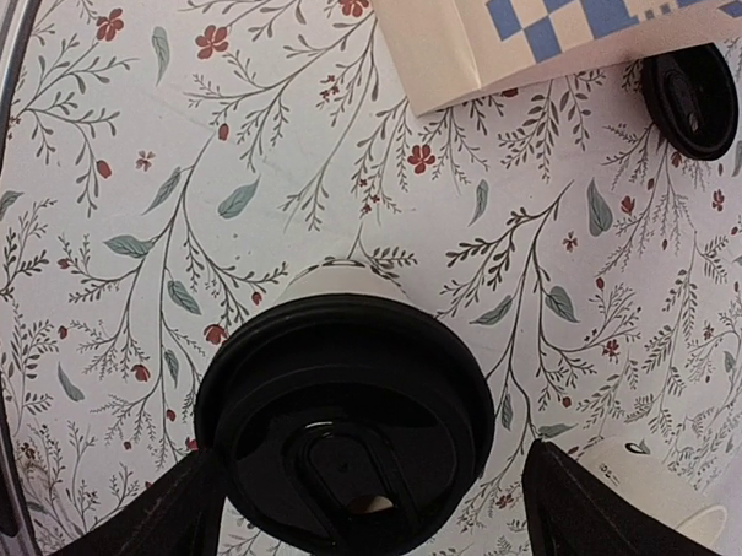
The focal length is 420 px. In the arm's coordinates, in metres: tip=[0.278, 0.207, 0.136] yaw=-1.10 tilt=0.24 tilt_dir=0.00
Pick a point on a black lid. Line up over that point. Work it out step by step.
Black lid: at (344, 408)
Where the gripper would land: (370, 468)
Error right in the picture ≈ -0.005 m
Error up in the picture ≈ 0.018 m
Picture right, in the arm's axes = (cos(yaw), sin(yaw)) = (cos(-1.10), sin(-1.10)) = (0.454, -0.891)
Picture up, in the arm's axes = (-sin(yaw), cos(yaw)) = (0.891, 0.454)
Move = error right × picture right + error up × picture up = -0.005 × (0.454, -0.891) + 0.018 × (0.891, 0.454) = (0.014, 0.013) m
Goal = tip + move = (0.278, 0.207) + (0.014, 0.013) = (0.292, 0.220) m
Distance to move = √(0.014² + 0.013²) = 0.019 m
Already lined up (within 0.02 m)? 0.019 < 0.02, so yes
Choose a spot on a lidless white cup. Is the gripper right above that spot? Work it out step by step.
Lidless white cup: at (616, 460)
Where the gripper would land: (370, 468)
Error right in the picture ≈ 0.187 m
Error up in the picture ≈ -0.126 m
Picture right, in the arm's axes = (cos(yaw), sin(yaw)) = (cos(-1.10), sin(-1.10)) = (0.454, -0.891)
Picture up, in the arm's axes = (-sin(yaw), cos(yaw)) = (0.891, 0.454)
Move = error right × picture right + error up × picture up = 0.187 × (0.454, -0.891) + (-0.126) × (0.891, 0.454) = (-0.027, -0.224) m
Goal = tip + move = (0.278, 0.207) + (-0.027, -0.224) = (0.251, -0.017) m
Distance to move = √((-0.027)² + (-0.224)²) = 0.226 m
Lined up (within 0.02 m)? 0.226 ≥ 0.02, so no
